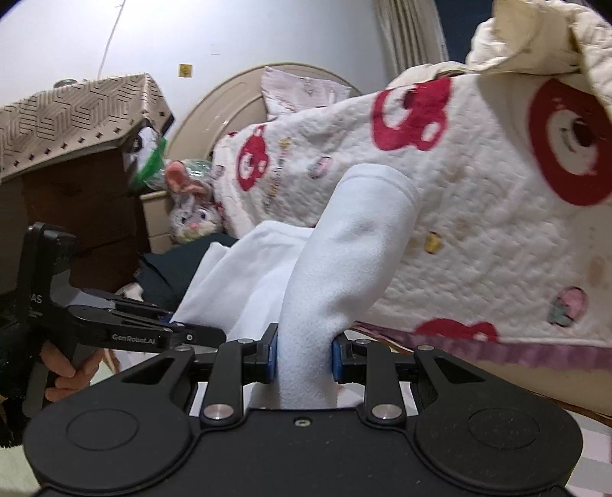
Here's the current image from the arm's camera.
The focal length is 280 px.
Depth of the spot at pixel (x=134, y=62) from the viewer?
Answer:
~103.8 cm.
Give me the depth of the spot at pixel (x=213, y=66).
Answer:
~130.0 cm.
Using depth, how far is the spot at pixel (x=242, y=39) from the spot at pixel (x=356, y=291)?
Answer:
~190.8 cm.
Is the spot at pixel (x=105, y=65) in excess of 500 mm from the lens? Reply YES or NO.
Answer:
YES.
